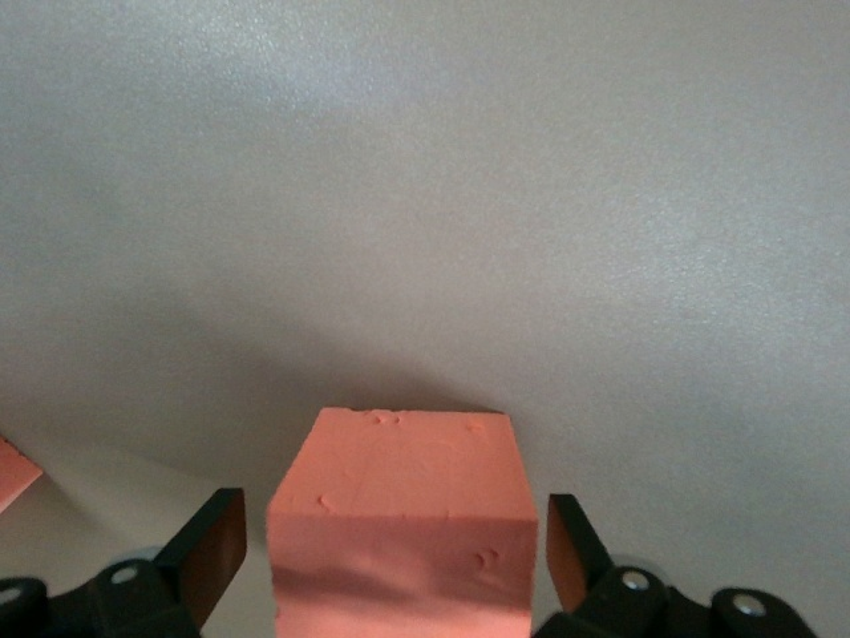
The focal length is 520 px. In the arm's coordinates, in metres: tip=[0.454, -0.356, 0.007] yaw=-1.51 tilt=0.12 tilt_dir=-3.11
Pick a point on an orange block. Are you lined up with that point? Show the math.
Orange block: pixel (401, 525)
Where the gripper would land: (396, 519)
Error right in the image ~ 0.005 m
Error up in the image ~ 0.027 m
Image right, in the arm's axes = (cos(yaw), sin(yaw)) = (cos(-1.51), sin(-1.51)) = (0.061, -0.998)
Image up, in the arm's axes = (-sin(yaw), cos(yaw)) = (0.998, 0.061)
Move = error right * image right + error up * image up = 0.005 * (0.061, -0.998) + 0.027 * (0.998, 0.061) = (0.027, -0.003) m
New position = tip + move = (0.454, -0.356) + (0.027, -0.003) = (0.481, -0.359) m
Distance to move = sqrt(0.027**2 + (-0.003)**2) = 0.027 m
Lined up (within 0.02 m)? 0.027 >= 0.02, so no
